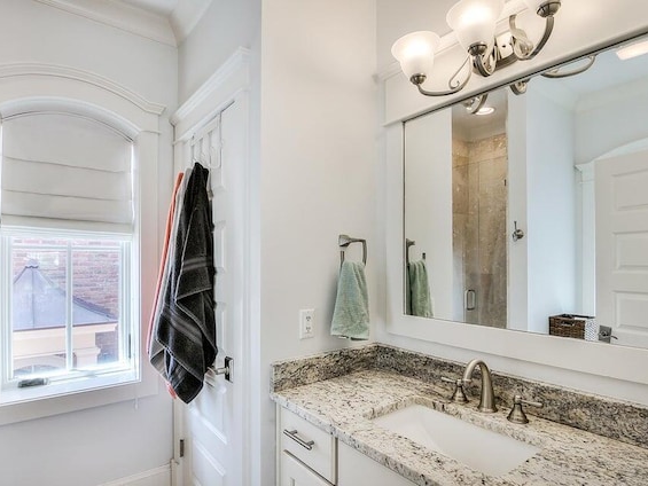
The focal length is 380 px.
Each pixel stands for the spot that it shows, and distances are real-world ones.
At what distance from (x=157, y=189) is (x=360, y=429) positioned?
1.83 metres

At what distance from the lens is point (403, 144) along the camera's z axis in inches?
69.5

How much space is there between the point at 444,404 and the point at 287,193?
1001 mm

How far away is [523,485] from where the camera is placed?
2.83 ft

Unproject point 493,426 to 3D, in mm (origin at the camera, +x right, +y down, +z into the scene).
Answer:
(539, 585, 1194)

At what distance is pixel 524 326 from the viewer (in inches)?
51.5

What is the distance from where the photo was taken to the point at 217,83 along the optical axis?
1.80m

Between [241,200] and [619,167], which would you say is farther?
[241,200]

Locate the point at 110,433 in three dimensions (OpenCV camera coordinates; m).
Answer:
(-1.19, 1.06, 2.09)

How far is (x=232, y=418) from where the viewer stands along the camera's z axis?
1686 mm

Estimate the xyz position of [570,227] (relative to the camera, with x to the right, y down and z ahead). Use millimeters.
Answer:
(796, -50, 1213)

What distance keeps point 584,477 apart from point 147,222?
225 cm

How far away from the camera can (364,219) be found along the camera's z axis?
1.82 m

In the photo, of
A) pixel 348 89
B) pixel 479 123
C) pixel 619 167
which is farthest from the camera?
pixel 348 89

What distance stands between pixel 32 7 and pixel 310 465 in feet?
8.23

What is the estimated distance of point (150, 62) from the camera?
7.44 ft

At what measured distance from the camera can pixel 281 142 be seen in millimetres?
1537

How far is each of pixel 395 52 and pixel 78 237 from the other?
6.25 feet

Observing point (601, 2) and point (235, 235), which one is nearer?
point (601, 2)

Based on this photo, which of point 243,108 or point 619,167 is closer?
point 619,167

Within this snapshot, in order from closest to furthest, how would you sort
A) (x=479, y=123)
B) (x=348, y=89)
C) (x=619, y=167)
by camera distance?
(x=619, y=167)
(x=479, y=123)
(x=348, y=89)

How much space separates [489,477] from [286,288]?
0.93 metres

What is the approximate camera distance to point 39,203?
1.97 meters
